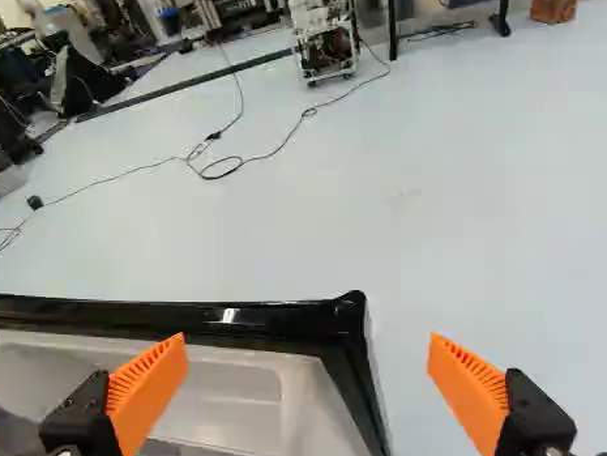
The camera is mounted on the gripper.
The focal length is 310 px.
Say the depth of the surface at (x=78, y=434). (Unit: metres) Just the number.
=> 0.10
How far from the camera would you say the surface at (x=58, y=41) is? (Unit: metres) Just the number.
=> 4.94
Guess how far the surface at (x=577, y=404) is from the lens. (Unit: metres) Just the number.
=> 0.76
Depth estimate for the surface at (x=253, y=132), please. (Unit: metres) Just the number.
=> 2.66
What distance separates the surface at (x=78, y=434) from the surface at (x=543, y=243)? (Unit: metres) Just the number.
=> 1.46
